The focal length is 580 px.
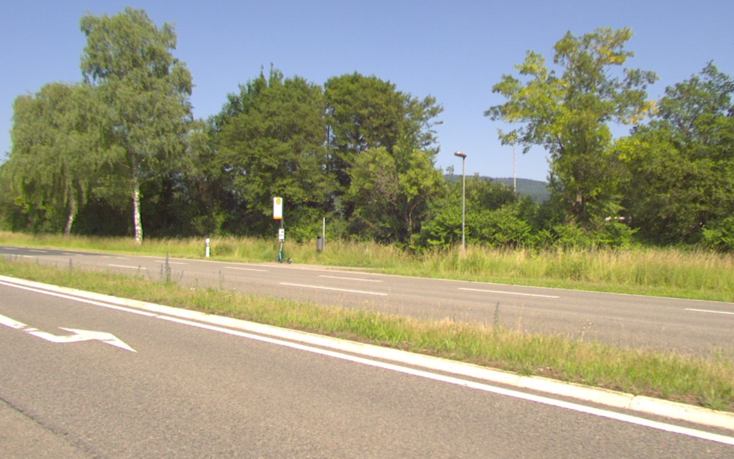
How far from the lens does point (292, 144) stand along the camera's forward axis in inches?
1687

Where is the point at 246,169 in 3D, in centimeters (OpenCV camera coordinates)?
(-887, -433, 4315)

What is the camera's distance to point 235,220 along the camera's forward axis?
2078 inches

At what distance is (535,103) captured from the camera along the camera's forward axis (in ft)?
98.3

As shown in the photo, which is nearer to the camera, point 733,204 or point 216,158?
point 733,204

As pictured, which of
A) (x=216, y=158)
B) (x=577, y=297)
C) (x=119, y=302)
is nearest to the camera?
(x=119, y=302)

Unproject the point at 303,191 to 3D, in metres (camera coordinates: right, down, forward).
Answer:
(-4.74, -2.81, 43.96)

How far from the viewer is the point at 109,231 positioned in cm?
6448

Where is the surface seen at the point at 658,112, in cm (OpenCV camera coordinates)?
(1545, -605, 2995)

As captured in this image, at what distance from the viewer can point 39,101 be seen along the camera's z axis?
2110 inches

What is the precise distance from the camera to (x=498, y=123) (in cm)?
3587

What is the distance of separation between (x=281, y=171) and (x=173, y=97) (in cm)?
1236

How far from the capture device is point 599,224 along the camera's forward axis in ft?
99.8

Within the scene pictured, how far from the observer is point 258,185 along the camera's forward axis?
46.5m

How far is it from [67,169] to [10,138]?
19.0ft

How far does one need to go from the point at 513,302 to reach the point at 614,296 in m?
4.44

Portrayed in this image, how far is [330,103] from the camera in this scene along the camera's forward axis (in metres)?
47.6

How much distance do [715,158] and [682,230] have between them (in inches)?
149

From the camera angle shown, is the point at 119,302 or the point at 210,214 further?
the point at 210,214

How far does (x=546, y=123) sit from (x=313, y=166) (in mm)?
16391

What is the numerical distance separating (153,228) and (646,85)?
161 ft

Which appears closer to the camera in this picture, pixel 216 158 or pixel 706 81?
pixel 706 81

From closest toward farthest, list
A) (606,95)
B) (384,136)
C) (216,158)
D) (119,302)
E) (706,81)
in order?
1. (119,302)
2. (706,81)
3. (606,95)
4. (384,136)
5. (216,158)
